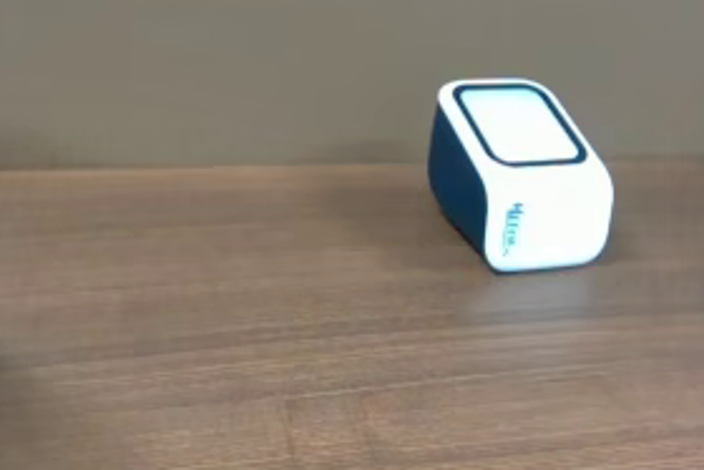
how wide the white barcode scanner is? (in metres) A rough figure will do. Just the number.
0.11
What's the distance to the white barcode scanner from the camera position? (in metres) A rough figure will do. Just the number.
0.49
